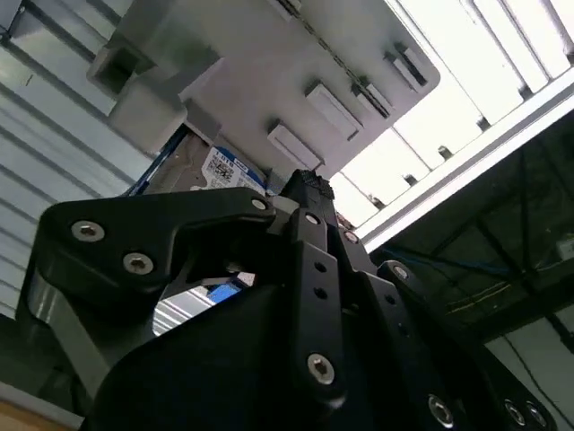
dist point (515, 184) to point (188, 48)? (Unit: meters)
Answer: 1.311 meters
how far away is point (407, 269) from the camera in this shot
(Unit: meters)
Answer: 0.123 meters
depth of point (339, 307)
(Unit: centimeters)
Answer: 8.2 centimeters
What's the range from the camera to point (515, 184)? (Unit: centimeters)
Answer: 124.6 centimeters
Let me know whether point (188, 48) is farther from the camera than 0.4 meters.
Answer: nope
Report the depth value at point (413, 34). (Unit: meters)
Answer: 0.280 meters
